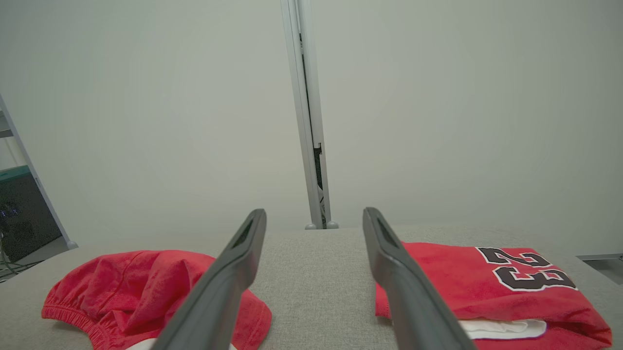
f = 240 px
[INFO] lens-to-surface at column 464, row 268 distance: 28 cm
[INFO] range to the surface at column 246, row 209: 79 cm
[INFO] camera range to the surface at column 240, row 91: 67 cm
[INFO] the surface at column 484, row 166 distance to camera: 68 cm
[INFO] the surface at column 77, row 236 depth estimate: 89 cm
[INFO] camera-to-surface at column 129, row 70 distance: 67 cm
[INFO] the surface at column 382, row 266 camera distance: 8 cm
